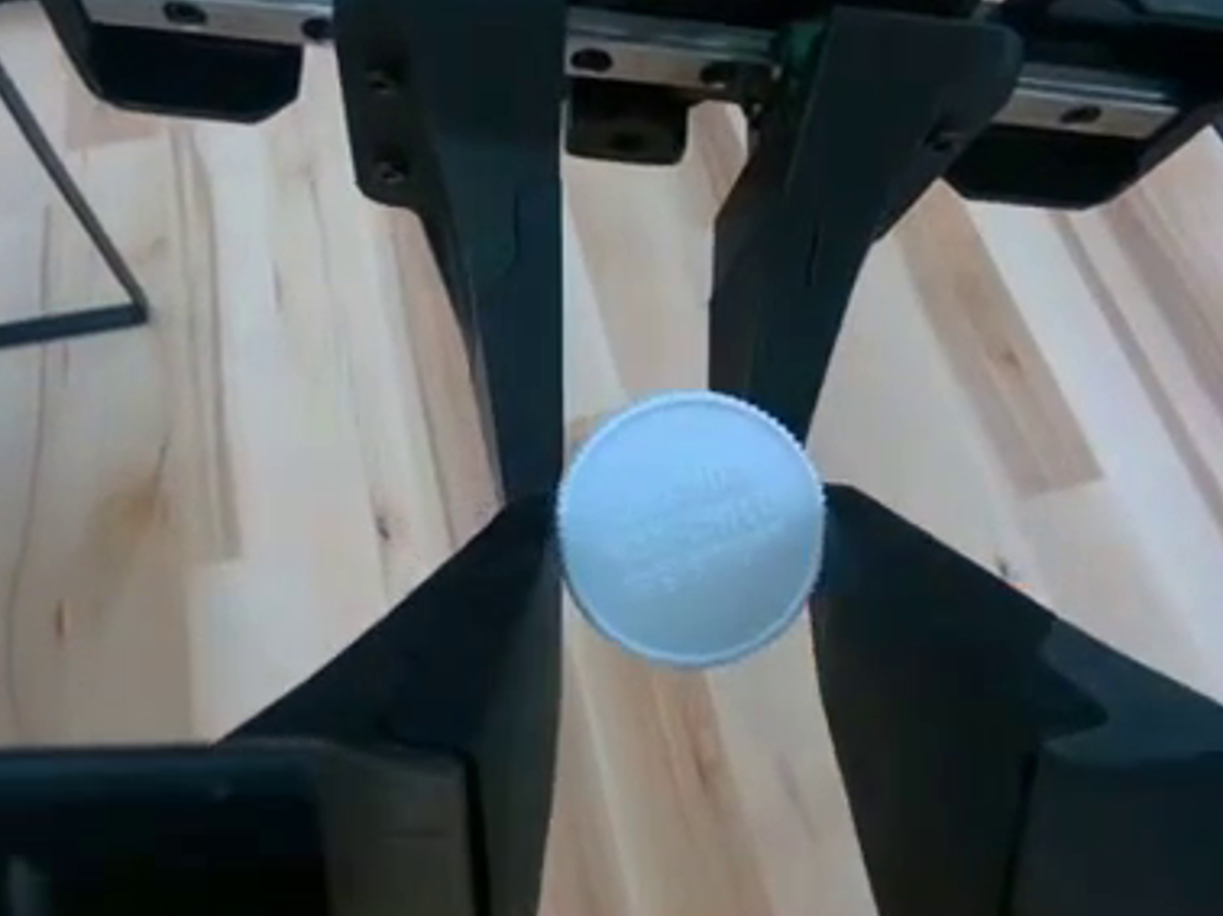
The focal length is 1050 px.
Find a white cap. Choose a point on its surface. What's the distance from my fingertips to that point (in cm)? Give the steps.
Where the fingertips would meet: pixel (677, 543), depth ≈ 11.0 cm
White cap: pixel (687, 496), depth ≈ 9.9 cm
Forward = object depth - fingertip depth = 9.9 - 11.0 = -1.1 cm
Right of the fingertips ≈ 0.0 cm
Down from the fingertips ≈ -0.6 cm
Total distance = sqrt(forward^2 + right^2 + down^2) = sqrt((-1.1)^2 + 0.0^2 + (-0.6)^2) = 1.3 cm
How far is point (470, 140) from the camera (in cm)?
13.7
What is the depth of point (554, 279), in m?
0.135
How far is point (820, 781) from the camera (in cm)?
35.2
